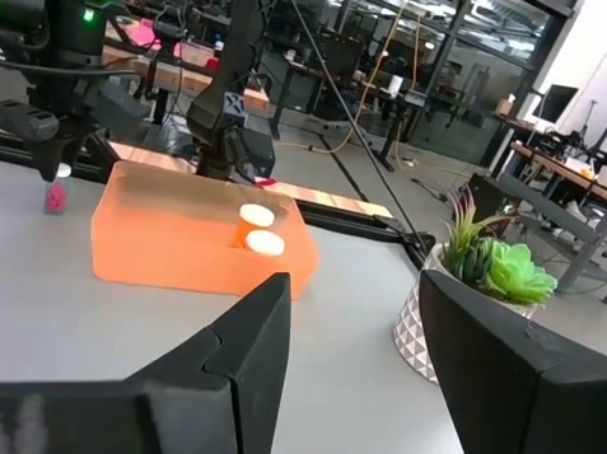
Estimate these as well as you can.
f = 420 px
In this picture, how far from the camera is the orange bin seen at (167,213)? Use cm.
About 59.2 centimeters from the camera.
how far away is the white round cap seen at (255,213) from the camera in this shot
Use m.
The depth is 0.547 meters.
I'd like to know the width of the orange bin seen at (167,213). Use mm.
I'd estimate 243 millimeters.
